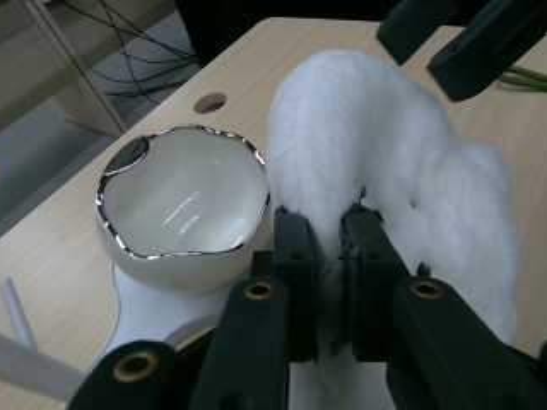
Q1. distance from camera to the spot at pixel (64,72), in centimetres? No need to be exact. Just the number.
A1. 154

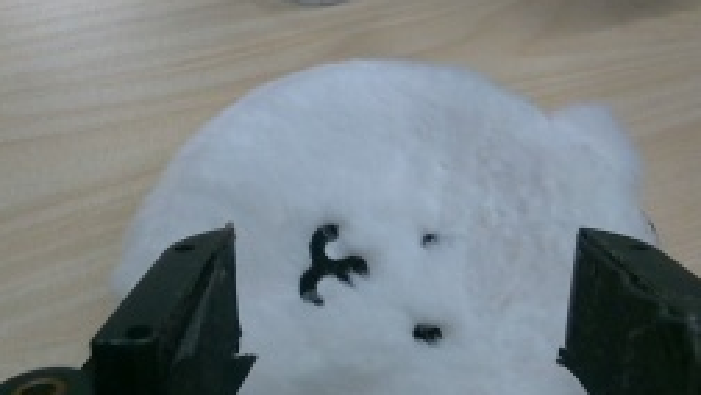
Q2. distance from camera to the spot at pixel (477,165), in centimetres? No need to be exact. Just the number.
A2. 17

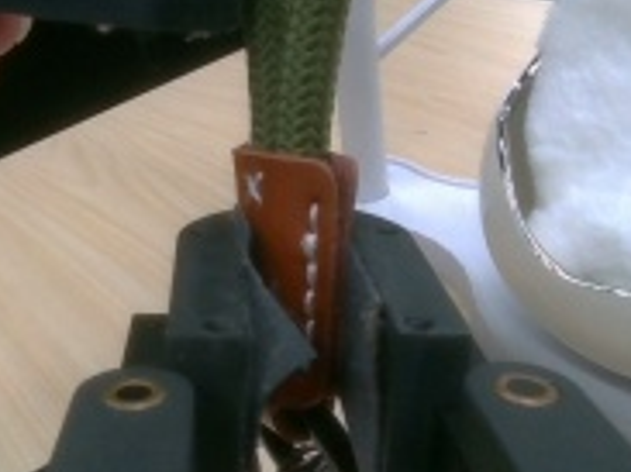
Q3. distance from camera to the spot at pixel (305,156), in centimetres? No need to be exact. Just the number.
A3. 8

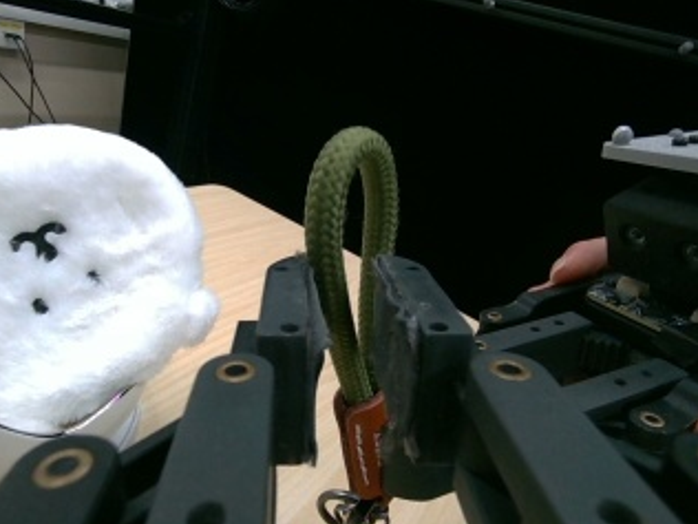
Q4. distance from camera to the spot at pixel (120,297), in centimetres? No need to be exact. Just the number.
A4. 22

